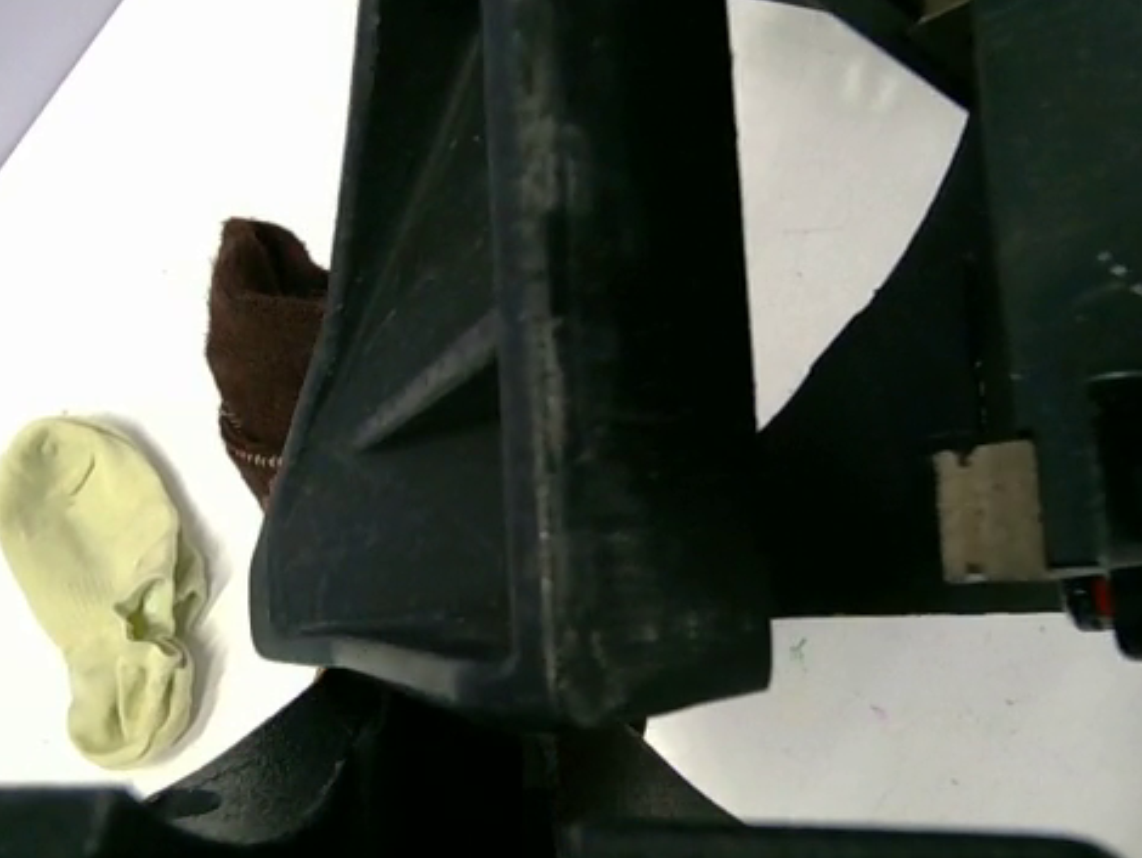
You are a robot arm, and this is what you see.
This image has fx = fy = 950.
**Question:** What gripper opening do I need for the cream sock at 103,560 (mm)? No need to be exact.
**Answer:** About 74 mm

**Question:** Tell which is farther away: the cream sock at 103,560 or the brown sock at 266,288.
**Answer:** The cream sock

